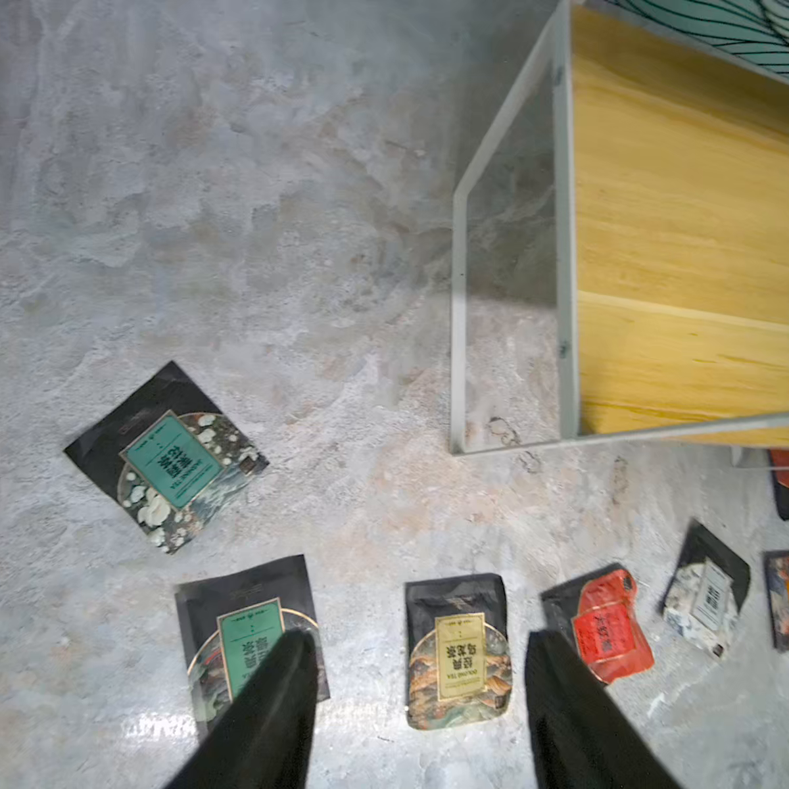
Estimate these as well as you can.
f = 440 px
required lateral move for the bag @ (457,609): right
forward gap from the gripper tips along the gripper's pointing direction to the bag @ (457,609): 162 mm
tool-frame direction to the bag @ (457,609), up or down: down
